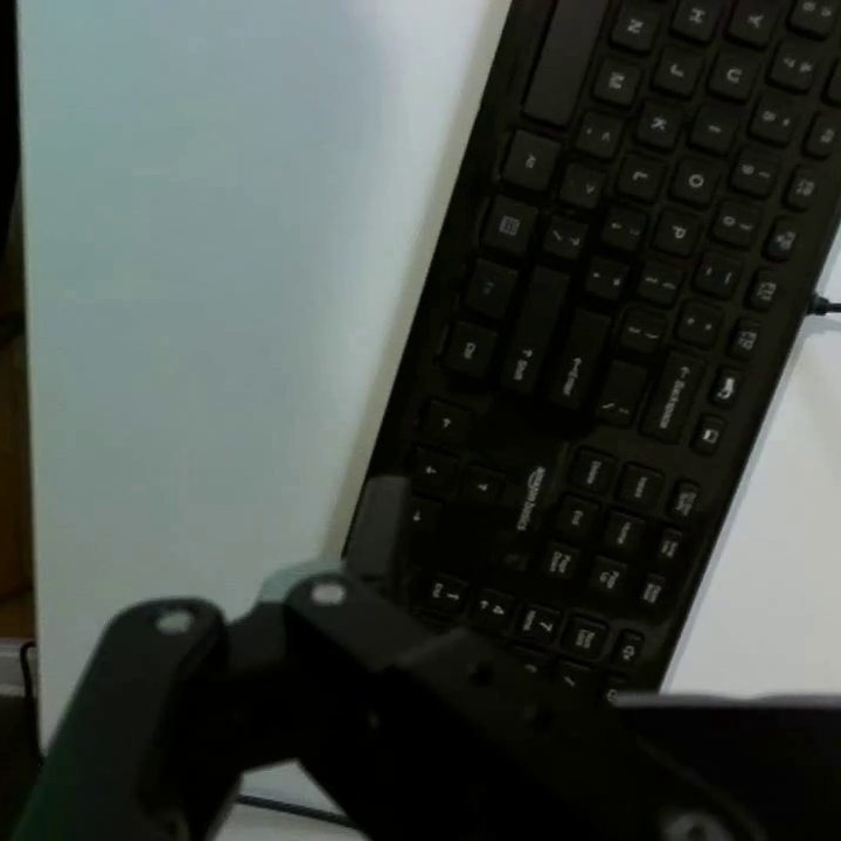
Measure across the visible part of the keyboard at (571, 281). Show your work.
Actual size ≈ 13.7 cm
Opposite edges: (441, 232), (784, 362)
Size in pixels = √((784 - 441)² + (362 - 232)²) = 367 px
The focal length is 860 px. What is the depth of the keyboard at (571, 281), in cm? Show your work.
Distance = focal length · actual size / size in pixels = 860 · 13.7 / 367 = 32.1 cm
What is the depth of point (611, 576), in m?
0.331
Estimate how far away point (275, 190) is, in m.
0.324
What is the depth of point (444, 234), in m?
0.319
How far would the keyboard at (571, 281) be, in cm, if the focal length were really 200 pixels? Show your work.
Distance = focal length · actual size / size in pixels = 200 · 13.7 / 367 = 7.5 cm
